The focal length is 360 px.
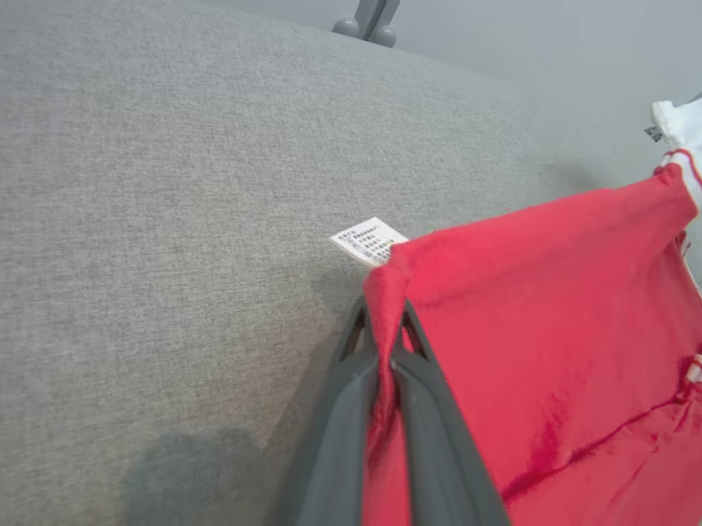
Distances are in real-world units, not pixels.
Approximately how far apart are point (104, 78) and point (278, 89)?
0.090m

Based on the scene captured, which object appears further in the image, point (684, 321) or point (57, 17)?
point (684, 321)

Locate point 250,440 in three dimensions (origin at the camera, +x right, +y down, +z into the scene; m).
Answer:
(-0.037, 0.065, 0.132)

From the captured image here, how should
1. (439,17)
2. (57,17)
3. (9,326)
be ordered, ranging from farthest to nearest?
(439,17)
(57,17)
(9,326)

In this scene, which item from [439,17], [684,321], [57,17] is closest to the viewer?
[57,17]

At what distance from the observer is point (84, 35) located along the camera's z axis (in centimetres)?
19.7

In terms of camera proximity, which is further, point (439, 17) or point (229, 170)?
point (439, 17)

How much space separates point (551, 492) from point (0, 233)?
0.801 ft

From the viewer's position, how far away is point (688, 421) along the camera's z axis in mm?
196

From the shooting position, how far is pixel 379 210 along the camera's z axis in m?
0.213

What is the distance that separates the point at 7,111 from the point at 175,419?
14.7 centimetres

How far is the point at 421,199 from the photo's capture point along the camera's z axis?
0.235 meters

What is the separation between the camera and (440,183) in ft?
0.833

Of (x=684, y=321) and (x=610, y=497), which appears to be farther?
(x=684, y=321)

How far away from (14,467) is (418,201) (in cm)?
21.6

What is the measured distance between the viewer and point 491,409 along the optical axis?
0.160 meters

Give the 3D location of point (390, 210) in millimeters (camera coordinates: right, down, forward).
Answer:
(24, -32, 217)

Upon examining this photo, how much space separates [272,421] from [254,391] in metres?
0.013

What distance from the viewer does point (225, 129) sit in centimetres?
19.9

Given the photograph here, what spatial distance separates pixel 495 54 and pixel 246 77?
652 millimetres

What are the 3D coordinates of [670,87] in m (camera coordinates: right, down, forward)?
(0.855, -0.479, 0.857)

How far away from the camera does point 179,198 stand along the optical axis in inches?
6.60

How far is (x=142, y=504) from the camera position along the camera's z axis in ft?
0.370
